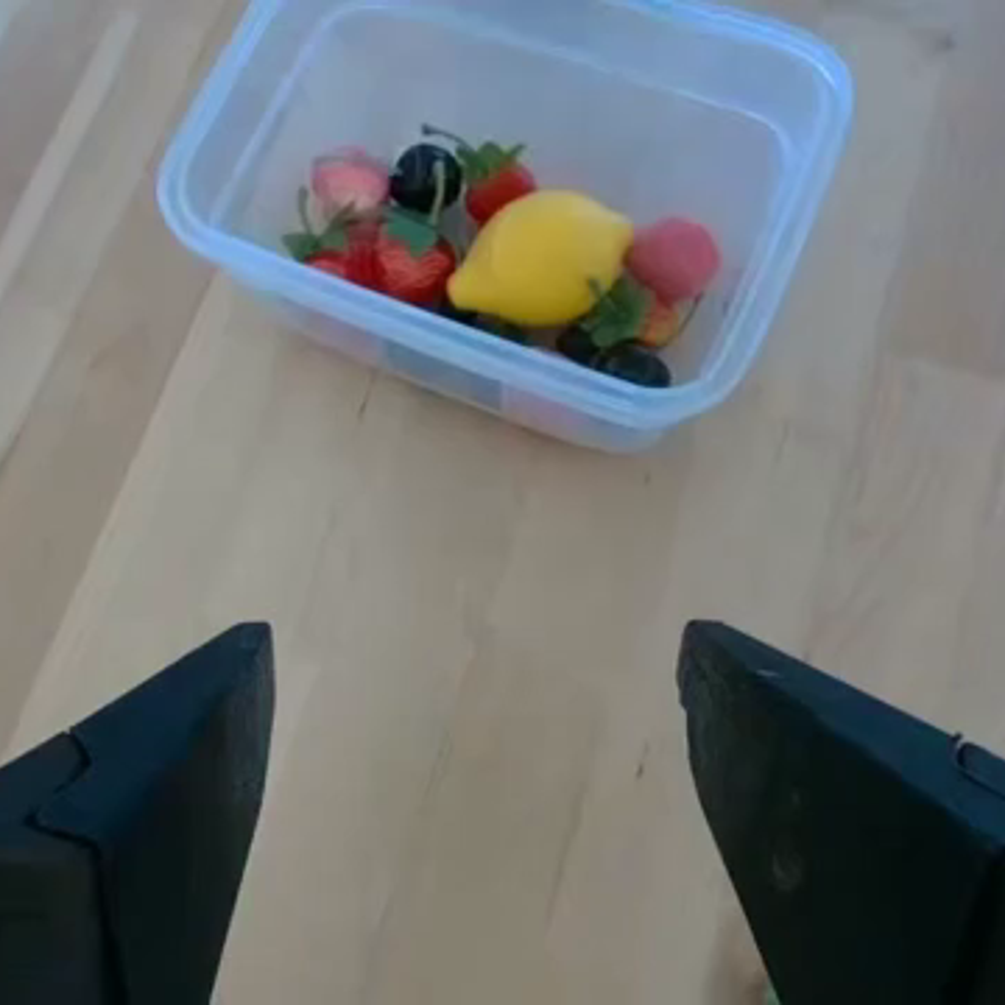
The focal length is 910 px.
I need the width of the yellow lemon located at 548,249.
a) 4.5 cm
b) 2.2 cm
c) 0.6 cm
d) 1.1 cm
a)
